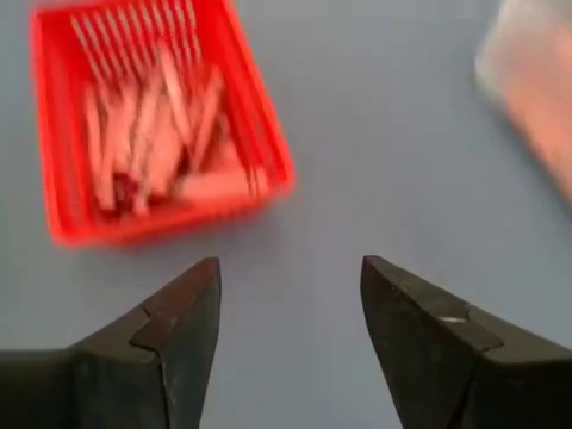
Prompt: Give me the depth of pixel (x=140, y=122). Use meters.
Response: About 0.227 m

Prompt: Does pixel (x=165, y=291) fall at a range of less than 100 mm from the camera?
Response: Yes

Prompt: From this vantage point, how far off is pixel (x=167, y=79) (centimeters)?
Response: About 23.6 cm

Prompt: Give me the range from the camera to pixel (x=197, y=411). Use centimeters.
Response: About 8.0 cm

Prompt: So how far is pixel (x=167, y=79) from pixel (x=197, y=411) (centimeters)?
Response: About 20.8 cm

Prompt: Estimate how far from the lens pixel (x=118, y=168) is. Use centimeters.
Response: About 20.7 cm

